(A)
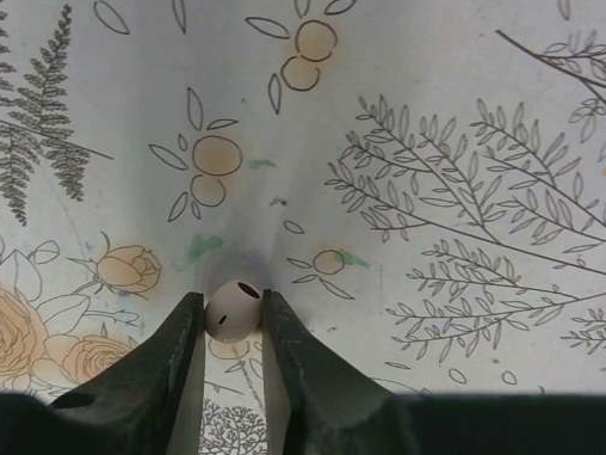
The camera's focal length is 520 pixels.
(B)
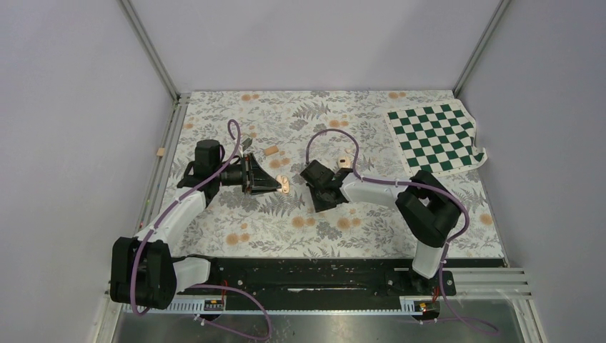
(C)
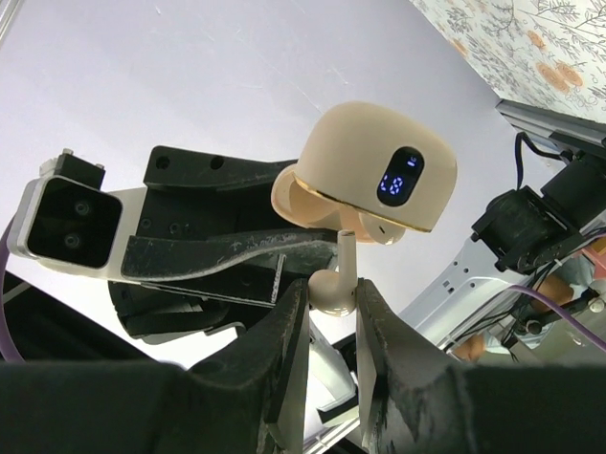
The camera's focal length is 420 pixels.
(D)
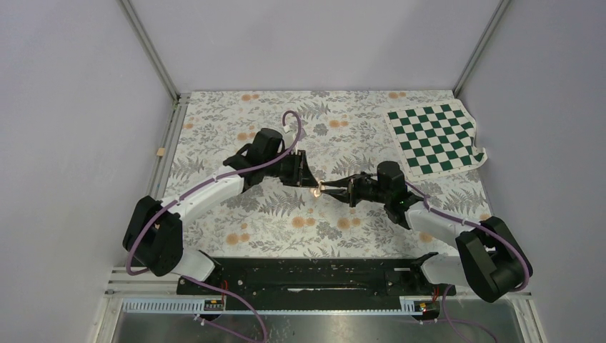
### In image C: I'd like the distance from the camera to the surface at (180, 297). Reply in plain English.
I'd say 30.0 cm.

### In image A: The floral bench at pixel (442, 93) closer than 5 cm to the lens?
No.

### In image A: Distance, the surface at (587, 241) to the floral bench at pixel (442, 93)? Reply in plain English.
Best guess: 5.8 cm.

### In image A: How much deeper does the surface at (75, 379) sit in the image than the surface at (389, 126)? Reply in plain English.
by 3.3 cm

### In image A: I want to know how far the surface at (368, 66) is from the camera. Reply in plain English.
It's 12.5 cm away.

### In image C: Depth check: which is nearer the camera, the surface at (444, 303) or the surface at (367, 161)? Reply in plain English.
Going with the surface at (367, 161).

